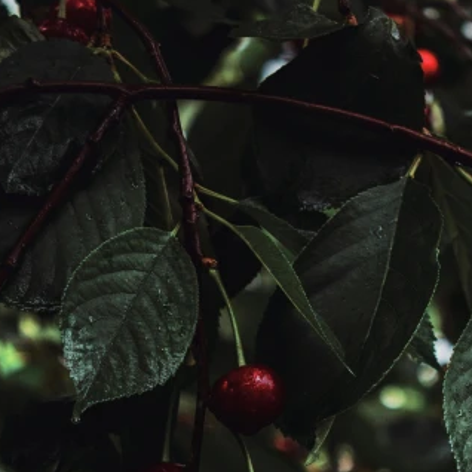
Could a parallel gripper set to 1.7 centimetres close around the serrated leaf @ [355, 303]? no
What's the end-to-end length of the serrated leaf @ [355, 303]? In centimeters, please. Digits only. 8
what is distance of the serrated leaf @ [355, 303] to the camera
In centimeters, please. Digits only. 50
